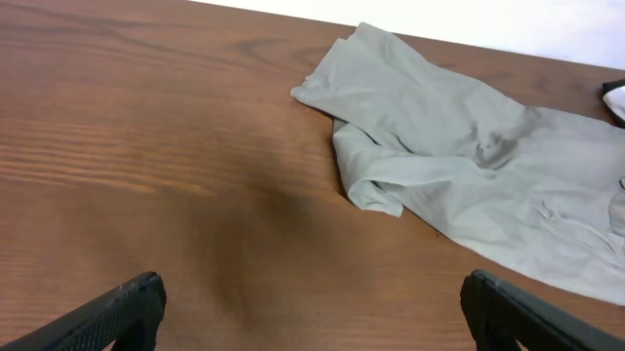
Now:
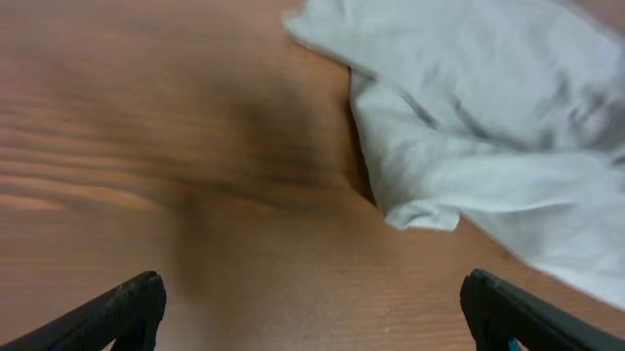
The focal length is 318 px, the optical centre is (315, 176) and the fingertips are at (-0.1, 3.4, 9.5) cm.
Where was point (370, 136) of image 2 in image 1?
[340, 152]
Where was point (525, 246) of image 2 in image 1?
[440, 220]
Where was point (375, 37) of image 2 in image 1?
[348, 99]
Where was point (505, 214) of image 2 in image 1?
[422, 196]
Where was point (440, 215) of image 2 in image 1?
[389, 205]
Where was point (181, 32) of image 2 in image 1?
[226, 96]
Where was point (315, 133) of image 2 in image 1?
[311, 156]
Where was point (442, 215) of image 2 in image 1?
[391, 205]
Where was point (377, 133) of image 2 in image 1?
[344, 149]
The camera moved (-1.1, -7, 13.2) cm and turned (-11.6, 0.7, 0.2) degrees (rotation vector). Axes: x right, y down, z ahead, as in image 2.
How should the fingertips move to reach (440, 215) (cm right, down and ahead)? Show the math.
Same point in image 1: (389, 205)
Lens distortion: small
Corrected for the turn = (389, 205) rotated by (11.6, -0.7, -0.2) degrees = (385, 140)
Disparity in y = 140 - 215 = -75 px
Pixels from centre = 140 - 176 = -36 px
Depth = (focal length * move down - pixels from centre * move ahead) / disparity = (318 * (-7) - (-36) * 13.2) / (-75) = (-2226 - (-475.2)) / (-75) = -1750.8 / (-75) = 23.3 cm
Right of the camera = (x - centre x) * depth / focal length = (440 - 315) * 23.3 / 318 = 9.2 cm
Down from the camera = (y - centre y) * depth / focal length = (215 - 176) * 23.3 / 318 = 2.9 cm
Offset = (right, down, depth) - fingertips = (9.2, 2.9, 23.3) - (-0.1, 3.4, 9.5) = (9.3, -0.5, 13.8) cm
Would closing now pinch that exact spot? no
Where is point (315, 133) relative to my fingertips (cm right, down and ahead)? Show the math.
Same point in image 1: (311, 156)
Lens distortion: small
Corrected for the turn = (311, 156) rotated by (11.6, -0.7, -0.2) degrees = (307, 90)
Disparity in y = 90 - 133 = -43 px
Pixels from centre = 90 - 176 = -86 px
Depth = (focal length * move down - pixels from centre * move ahead) / disparity = (318 * (-7) - (-86) * 13.2) / (-43) = (-2226 - (-1135.2)) / (-43) = -1090.8 / (-43) = 25.4 cm
Right of the camera = (x - centre x) * depth / focal length = (315 - 315) * 25.4 / 318 = 0.0 cm
Down from the camera = (y - centre y) * depth / focal length = (133 - 176) * 25.4 / 318 = -3.4 cm
Offset = (right, down, depth) - fingertips = (0.0, -3.4, 25.4) - (-0.1, 3.4, 9.5) = (0.1, -6.8, 15.9) cm
Would closing now pinch that exact spot? no
